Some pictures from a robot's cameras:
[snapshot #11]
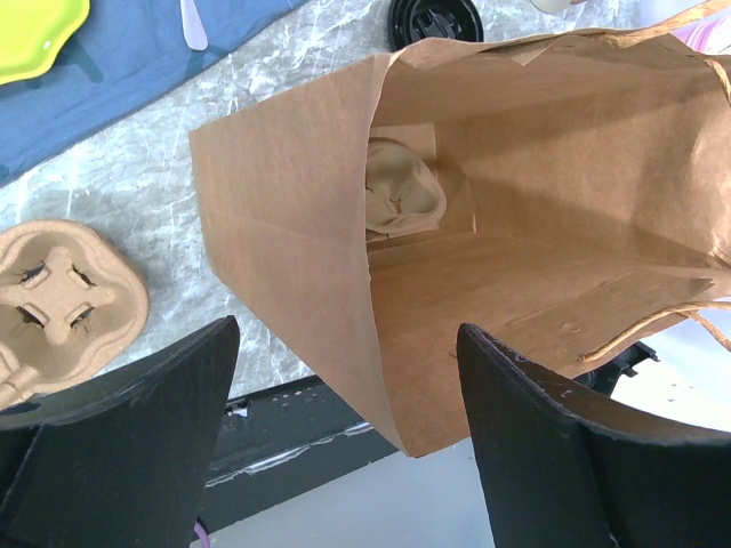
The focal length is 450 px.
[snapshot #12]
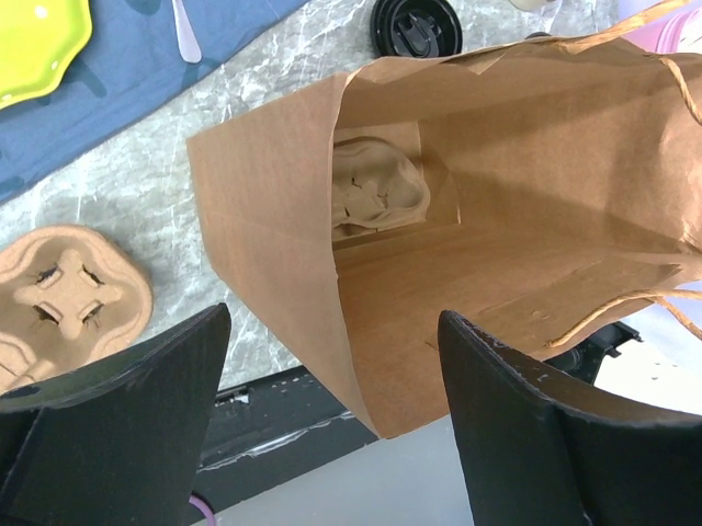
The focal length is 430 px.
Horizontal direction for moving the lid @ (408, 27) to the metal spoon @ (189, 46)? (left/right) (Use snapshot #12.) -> left
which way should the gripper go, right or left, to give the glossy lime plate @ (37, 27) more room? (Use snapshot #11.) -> right
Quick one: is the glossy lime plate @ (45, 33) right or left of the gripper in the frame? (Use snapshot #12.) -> left
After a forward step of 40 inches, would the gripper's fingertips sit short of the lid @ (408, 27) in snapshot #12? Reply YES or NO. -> NO
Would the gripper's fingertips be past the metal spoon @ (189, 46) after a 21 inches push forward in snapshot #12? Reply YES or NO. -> YES
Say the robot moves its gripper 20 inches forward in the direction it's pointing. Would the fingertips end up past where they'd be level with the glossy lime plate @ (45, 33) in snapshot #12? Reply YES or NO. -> YES
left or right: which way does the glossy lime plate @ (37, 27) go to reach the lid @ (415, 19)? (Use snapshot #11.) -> right
